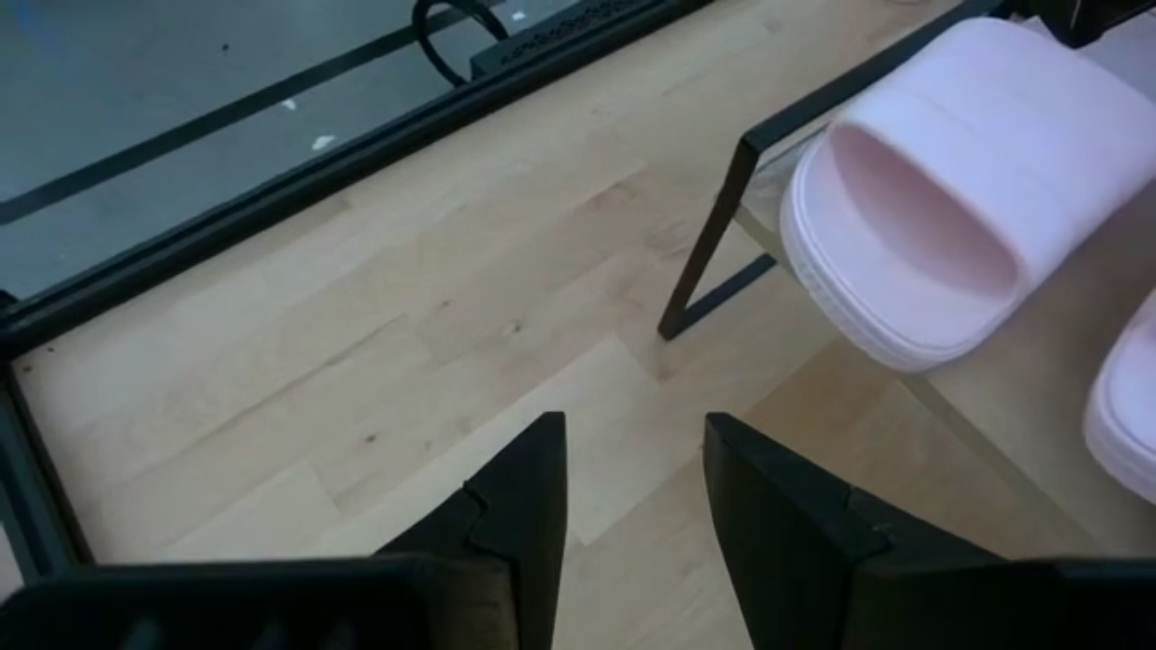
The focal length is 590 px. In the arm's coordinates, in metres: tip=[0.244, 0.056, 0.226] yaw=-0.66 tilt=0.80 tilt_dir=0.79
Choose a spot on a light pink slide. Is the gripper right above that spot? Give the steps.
Light pink slide: pixel (981, 159)
Spot straight below the gripper: (553, 548)
Offset right in the picture: about 0.135 m
Offset up in the picture: about 0.111 m
Picture right, in the arm's axes = (cos(yaw), sin(yaw)) = (cos(-0.66), sin(-0.66)) = (0.790, -0.613)
Picture up, in the arm's axes = (-sin(yaw), cos(yaw)) = (0.613, 0.790)
Move = offset right * picture right + offset up * picture up = 0.135 * (0.790, -0.613) + 0.111 * (0.613, 0.790) = (0.175, 0.005) m
New position = tip + move = (0.244, 0.056) + (0.175, 0.005) = (0.419, 0.061) m
Length of the move = sqrt(0.175^2 + 0.005^2) = 0.175 m
Lined up (within 0.02 m)? 0.175 >= 0.02, so no
